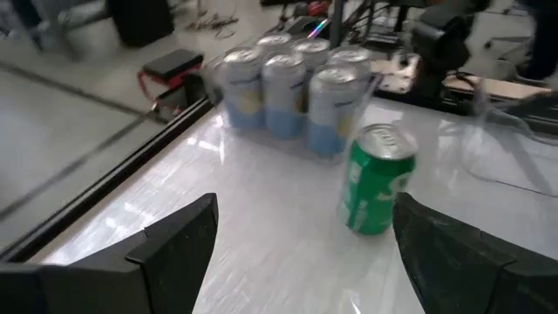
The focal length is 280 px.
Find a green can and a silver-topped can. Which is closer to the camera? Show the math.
Green can: pixel (382, 160), depth: about 25.9 cm
Silver-topped can: pixel (241, 64), depth: about 41.1 cm
Depths: 25.9 < 41.1
Closer: green can
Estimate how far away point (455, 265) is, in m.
0.072
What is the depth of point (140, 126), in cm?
202.5
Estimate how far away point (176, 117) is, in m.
0.502
